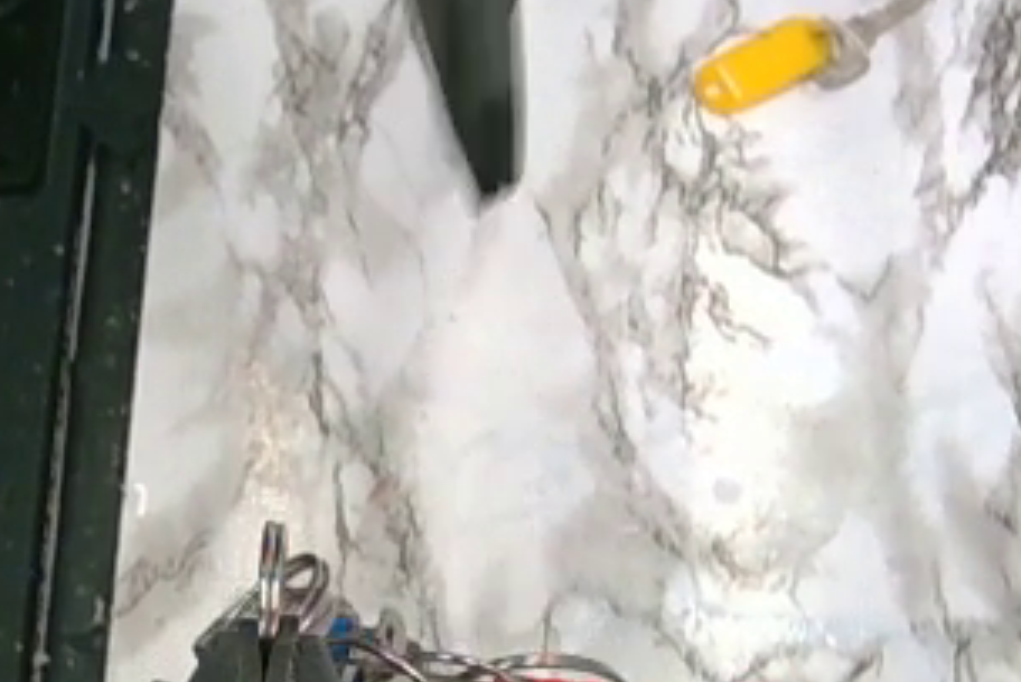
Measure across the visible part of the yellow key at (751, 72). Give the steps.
True span ≈ 5.0 cm
Edge pixels: (698, 99), (830, 33)
Span in the image = √((830 - 698)² + (99 - 33)²) = 148 px
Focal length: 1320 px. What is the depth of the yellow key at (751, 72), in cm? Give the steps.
Depth = focal length × true span / span in the image = 1320 × 5.0 / 148 = 44.6 cm
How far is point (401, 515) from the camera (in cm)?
44.0
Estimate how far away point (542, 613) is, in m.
0.422
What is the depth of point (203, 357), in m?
0.469
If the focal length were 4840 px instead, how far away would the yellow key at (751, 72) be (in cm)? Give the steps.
Depth = focal length × true span / span in the image = 4840 × 5.0 / 148 = 163.5 cm
